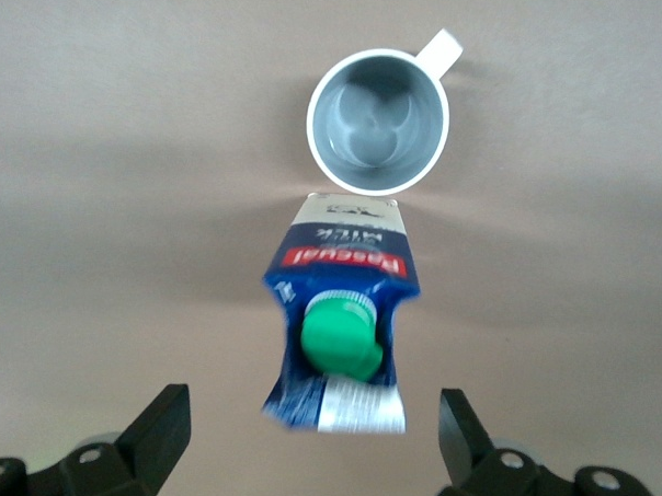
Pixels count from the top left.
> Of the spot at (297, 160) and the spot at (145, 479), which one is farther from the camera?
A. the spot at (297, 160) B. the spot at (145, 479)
A
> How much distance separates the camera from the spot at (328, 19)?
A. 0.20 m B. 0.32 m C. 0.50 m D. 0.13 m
B
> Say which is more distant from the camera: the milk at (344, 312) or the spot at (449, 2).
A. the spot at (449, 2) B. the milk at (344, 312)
A
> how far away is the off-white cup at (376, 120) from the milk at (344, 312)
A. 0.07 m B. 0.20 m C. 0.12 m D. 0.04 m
B
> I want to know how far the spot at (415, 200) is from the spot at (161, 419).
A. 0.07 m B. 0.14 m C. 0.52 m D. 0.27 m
D
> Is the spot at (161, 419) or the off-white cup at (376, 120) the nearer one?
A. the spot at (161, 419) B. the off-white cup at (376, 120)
A
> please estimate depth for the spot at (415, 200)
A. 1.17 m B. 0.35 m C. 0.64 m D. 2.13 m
B
